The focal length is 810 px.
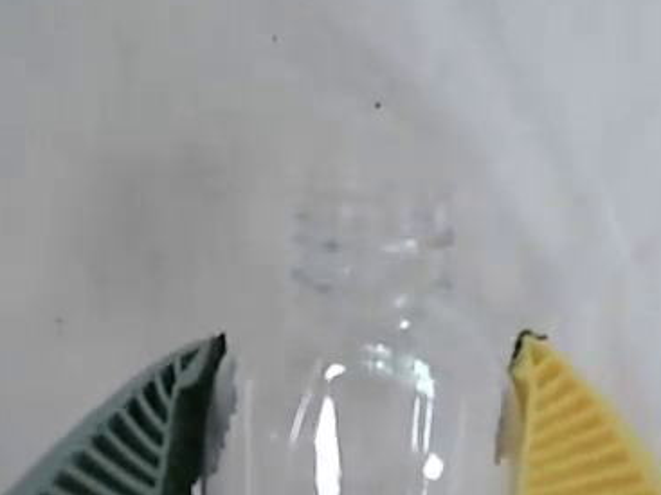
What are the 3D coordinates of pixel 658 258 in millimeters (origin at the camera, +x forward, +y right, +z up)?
(139, 55, -2)

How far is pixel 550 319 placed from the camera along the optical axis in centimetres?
13.9

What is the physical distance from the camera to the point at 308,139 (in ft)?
0.436

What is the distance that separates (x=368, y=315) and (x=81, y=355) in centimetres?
4.8

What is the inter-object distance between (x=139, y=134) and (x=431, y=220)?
0.163ft

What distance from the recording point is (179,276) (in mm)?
134

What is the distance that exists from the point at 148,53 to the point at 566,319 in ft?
0.270

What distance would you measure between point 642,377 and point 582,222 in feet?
0.095

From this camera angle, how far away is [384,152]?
134 millimetres

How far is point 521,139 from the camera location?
13.5 centimetres

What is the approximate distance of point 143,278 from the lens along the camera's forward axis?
0.134m

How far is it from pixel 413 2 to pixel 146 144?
49 mm

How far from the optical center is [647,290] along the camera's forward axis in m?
0.139

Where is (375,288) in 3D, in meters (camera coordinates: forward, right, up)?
(0.136, 0.008, -0.007)

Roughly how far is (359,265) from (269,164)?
0.023 meters

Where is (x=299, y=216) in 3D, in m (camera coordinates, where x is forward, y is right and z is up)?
(0.133, -0.005, 0.005)

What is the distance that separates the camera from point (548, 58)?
0.134m

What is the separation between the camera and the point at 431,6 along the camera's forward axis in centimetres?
13.1
